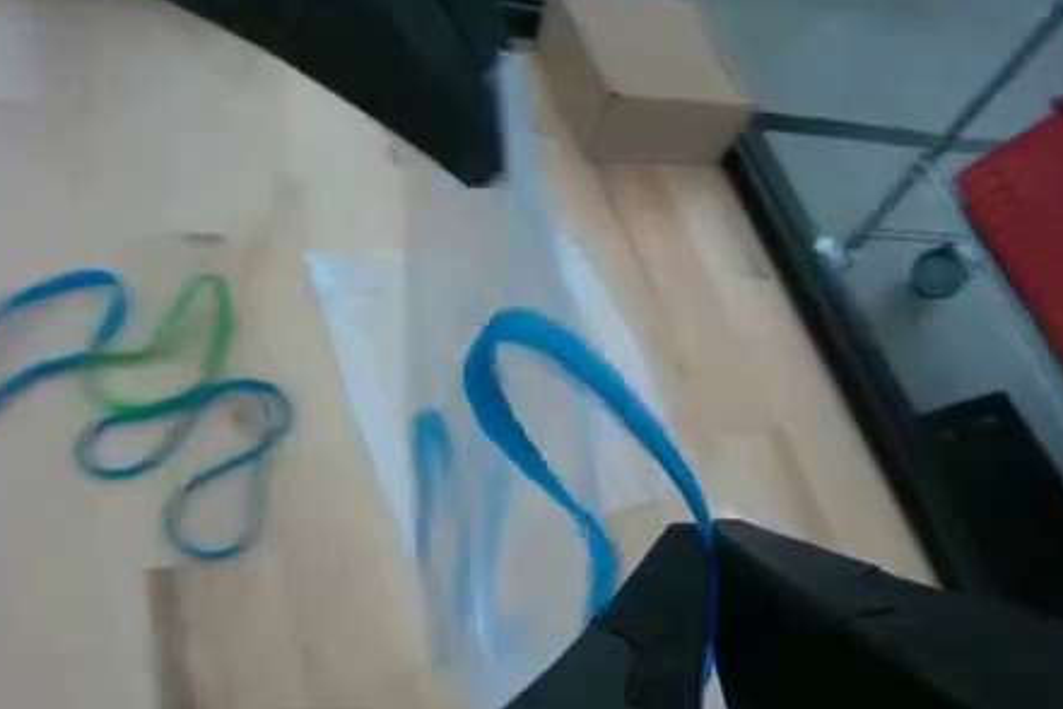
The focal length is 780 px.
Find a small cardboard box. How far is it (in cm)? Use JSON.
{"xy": [654, 107], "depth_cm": 46.8}
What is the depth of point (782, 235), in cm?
50.3
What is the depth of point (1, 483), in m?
0.27
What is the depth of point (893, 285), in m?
1.81
